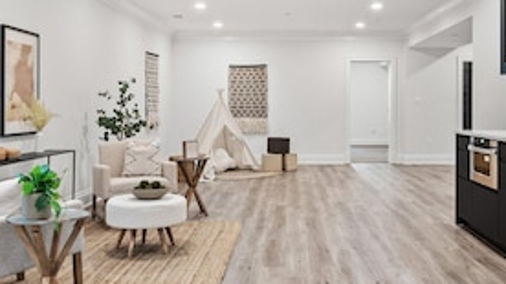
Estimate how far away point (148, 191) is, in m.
4.44
